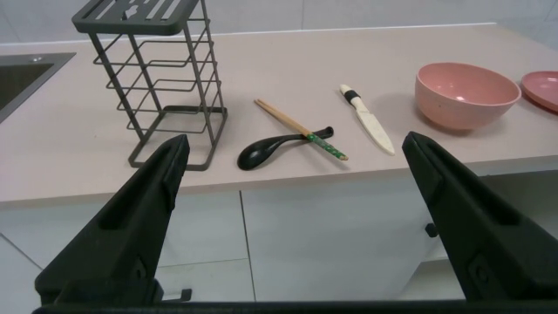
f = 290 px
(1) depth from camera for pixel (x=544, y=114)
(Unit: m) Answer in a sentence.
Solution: The distance between the lens and pixel (x=544, y=114) is 0.510 m.
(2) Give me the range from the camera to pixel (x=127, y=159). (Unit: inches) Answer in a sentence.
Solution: Seen from the camera, pixel (x=127, y=159) lies at a depth of 16.8 in.
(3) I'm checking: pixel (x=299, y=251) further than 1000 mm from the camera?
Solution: No.
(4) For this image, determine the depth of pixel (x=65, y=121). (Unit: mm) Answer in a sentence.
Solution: The camera is separated from pixel (x=65, y=121) by 501 mm.
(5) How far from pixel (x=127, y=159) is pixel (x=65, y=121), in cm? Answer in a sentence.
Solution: The Euclidean distance from pixel (x=65, y=121) to pixel (x=127, y=159) measures 17.9 cm.
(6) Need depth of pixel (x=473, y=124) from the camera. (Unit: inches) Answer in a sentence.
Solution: From where the picture was taken, pixel (x=473, y=124) is about 17.1 in away.
